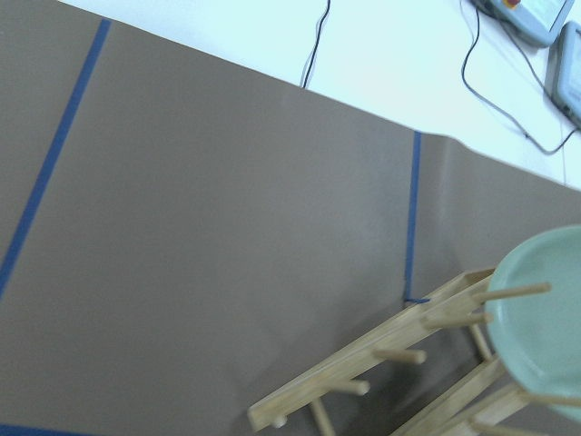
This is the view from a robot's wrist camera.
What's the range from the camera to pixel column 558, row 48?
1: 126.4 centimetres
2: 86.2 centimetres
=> 2
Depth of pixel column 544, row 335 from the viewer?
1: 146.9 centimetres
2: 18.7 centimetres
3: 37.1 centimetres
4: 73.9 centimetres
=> 3
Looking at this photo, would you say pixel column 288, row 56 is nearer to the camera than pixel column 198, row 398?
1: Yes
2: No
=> 2
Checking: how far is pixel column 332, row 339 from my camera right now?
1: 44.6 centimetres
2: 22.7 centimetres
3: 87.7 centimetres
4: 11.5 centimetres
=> 1
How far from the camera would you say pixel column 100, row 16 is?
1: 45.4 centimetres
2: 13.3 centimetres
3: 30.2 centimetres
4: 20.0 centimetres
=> 1
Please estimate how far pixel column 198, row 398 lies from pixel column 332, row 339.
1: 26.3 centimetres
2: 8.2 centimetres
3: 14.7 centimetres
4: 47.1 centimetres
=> 3
